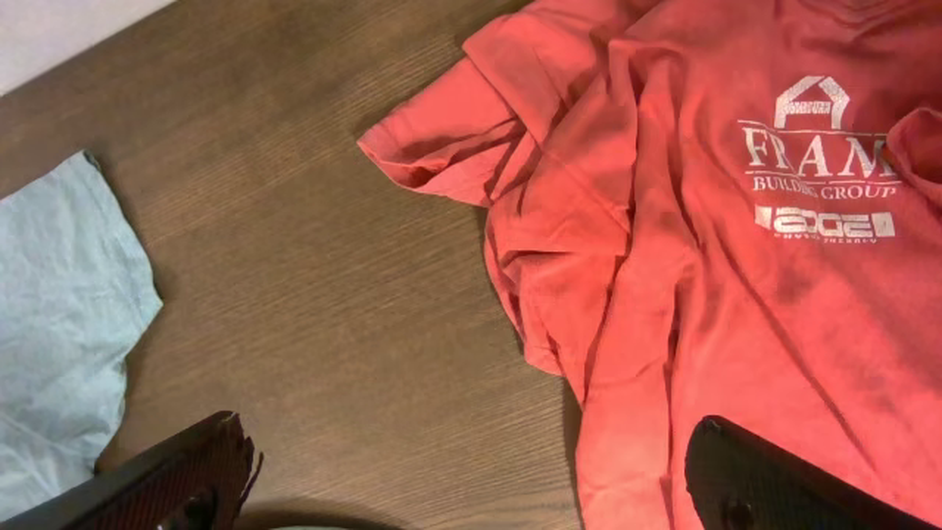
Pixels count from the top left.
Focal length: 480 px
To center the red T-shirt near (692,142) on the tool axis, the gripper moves 0.125 m to the right and 0.022 m up.
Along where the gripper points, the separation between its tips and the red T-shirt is 0.200 m.
